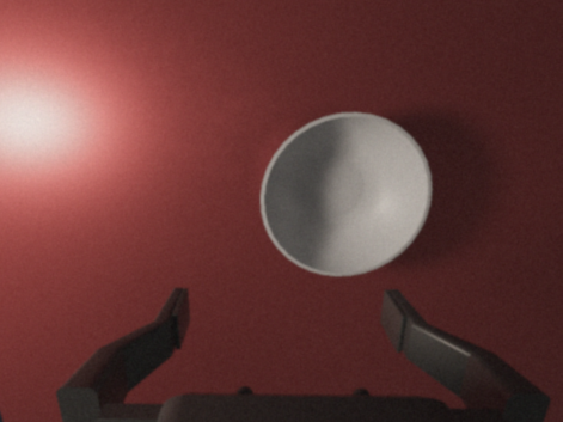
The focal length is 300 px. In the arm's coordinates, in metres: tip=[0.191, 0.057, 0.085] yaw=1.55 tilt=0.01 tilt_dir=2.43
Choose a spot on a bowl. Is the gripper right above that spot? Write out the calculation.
Bowl: pixel (346, 194)
Going straight down, the gripper lands at: (274, 223)
Gap right in the image ≈ 0.070 m
Gap up in the image ≈ 0.019 m
Image right, in the arm's axes = (cos(yaw), sin(yaw)) = (cos(1.55), sin(1.55)) = (0.021, 1.000)
Image up, in the arm's axes = (-sin(yaw), cos(yaw)) = (-1.000, 0.021)
Move = gap right × image right + gap up × image up = 0.070 × (0.021, 1.000) + 0.019 × (-1.000, 0.021) = (-0.018, 0.070) m
New position = tip + move = (0.191, 0.057) + (-0.018, 0.070) = (0.173, 0.127) m
Distance to move = √((-0.018)² + 0.070²) = 0.072 m
Lined up (within 0.02 m)? 0.072 ≥ 0.02, so no
